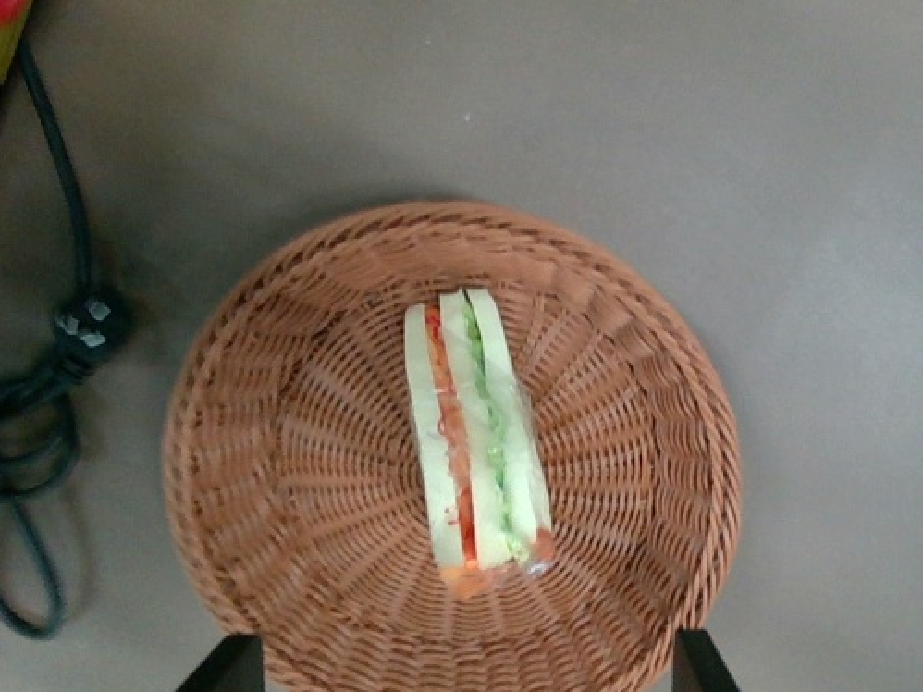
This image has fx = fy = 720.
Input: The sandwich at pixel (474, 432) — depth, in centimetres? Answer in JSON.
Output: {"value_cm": 32.0}
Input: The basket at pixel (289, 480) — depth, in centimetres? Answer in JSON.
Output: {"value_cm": 40.6}
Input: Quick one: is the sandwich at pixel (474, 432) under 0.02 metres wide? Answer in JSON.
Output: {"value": false}
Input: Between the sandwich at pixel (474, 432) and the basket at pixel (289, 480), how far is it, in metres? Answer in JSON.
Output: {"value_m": 0.150}
